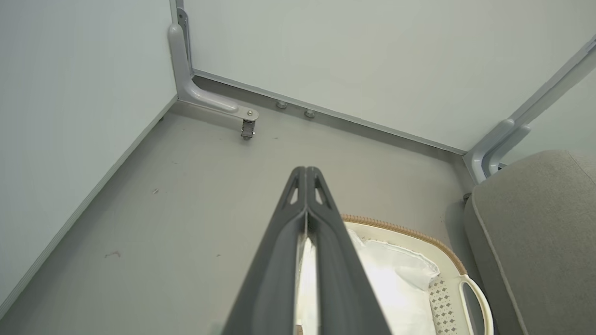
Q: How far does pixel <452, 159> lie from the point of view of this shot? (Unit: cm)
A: 86.0cm
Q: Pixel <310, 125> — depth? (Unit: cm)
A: 77.9cm
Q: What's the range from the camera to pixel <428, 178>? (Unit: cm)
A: 75.9cm
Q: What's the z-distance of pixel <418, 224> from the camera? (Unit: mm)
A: 635mm
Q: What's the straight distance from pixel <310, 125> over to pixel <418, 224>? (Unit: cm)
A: 43.6cm
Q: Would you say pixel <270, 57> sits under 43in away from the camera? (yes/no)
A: yes
